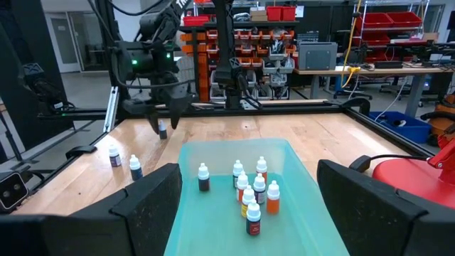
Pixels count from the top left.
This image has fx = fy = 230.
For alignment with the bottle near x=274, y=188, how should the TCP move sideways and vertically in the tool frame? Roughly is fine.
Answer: 0.05 m to the right and 0.13 m down
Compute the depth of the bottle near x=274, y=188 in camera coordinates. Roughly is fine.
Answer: about 0.32 m
